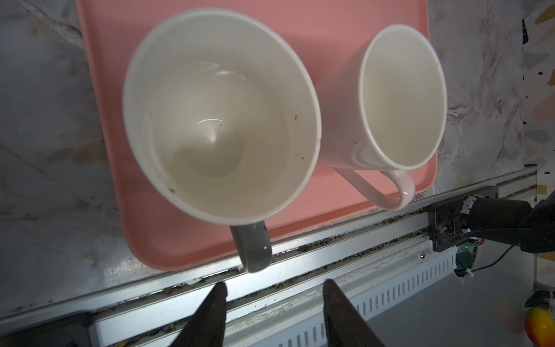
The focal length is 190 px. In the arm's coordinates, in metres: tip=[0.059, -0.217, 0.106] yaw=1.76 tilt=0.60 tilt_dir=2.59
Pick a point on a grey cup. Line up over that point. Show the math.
Grey cup: at (222, 117)
Spot straight below the gripper: (232, 234)
Error right in the image ≈ -0.013 m
Error up in the image ≈ 0.094 m
Image right, in the arm's axes = (cos(yaw), sin(yaw)) = (cos(1.76), sin(1.76)) = (-0.188, 0.982)
Image up, in the arm's axes = (-sin(yaw), cos(yaw)) = (-0.982, -0.188)
Move = error right * image right + error up * image up = -0.013 * (-0.188, 0.982) + 0.094 * (-0.982, -0.188) = (-0.090, -0.030) m
Target = tip + move = (0.059, -0.217) + (-0.090, -0.030) = (-0.031, -0.247) m
Distance to move = sqrt((-0.090)^2 + (-0.030)^2) = 0.095 m
Lined up before the move (within 0.02 m)? 0.095 >= 0.02, so no
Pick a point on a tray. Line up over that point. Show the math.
Tray: at (315, 18)
Spot straight below the gripper: (232, 234)
Error right in the image ≈ 0.092 m
Error up in the image ≈ 0.208 m
Image right, in the arm's axes = (cos(yaw), sin(yaw)) = (cos(1.76), sin(1.76)) = (-0.188, 0.982)
Image up, in the arm's axes = (-sin(yaw), cos(yaw)) = (-0.982, -0.188)
Move = error right * image right + error up * image up = 0.092 * (-0.188, 0.982) + 0.208 * (-0.982, -0.188) = (-0.222, 0.051) m
Target = tip + move = (0.059, -0.217) + (-0.222, 0.051) = (-0.163, -0.166) m
Distance to move = sqrt((-0.222)^2 + 0.051^2) = 0.228 m
Lined up before the move (within 0.02 m)? 0.228 >= 0.02, so no
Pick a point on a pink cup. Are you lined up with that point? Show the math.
Pink cup: at (402, 96)
Spot straight below the gripper: (232, 234)
Error right in the image ≈ 0.118 m
Error up in the image ≈ 0.110 m
Image right, in the arm's axes = (cos(yaw), sin(yaw)) = (cos(1.76), sin(1.76)) = (-0.188, 0.982)
Image up, in the arm's axes = (-sin(yaw), cos(yaw)) = (-0.982, -0.188)
Move = error right * image right + error up * image up = 0.118 * (-0.188, 0.982) + 0.110 * (-0.982, -0.188) = (-0.130, 0.095) m
Target = tip + move = (0.059, -0.217) + (-0.130, 0.095) = (-0.071, -0.122) m
Distance to move = sqrt((-0.130)^2 + 0.095^2) = 0.161 m
Lined up (within 0.02 m)? 0.161 >= 0.02, so no
